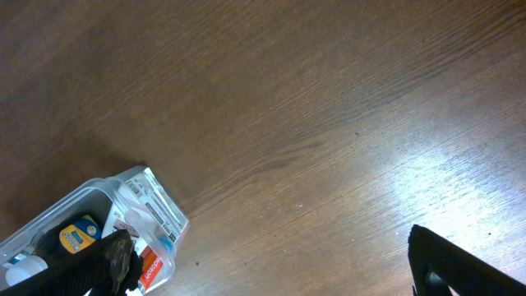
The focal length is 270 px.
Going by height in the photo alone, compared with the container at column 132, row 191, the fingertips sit lower.
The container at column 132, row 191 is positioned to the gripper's left.
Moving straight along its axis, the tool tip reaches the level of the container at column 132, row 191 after 18 cm.
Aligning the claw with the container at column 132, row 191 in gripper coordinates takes 14 cm to the left and 10 cm down.
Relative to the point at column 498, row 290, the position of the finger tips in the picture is higher.
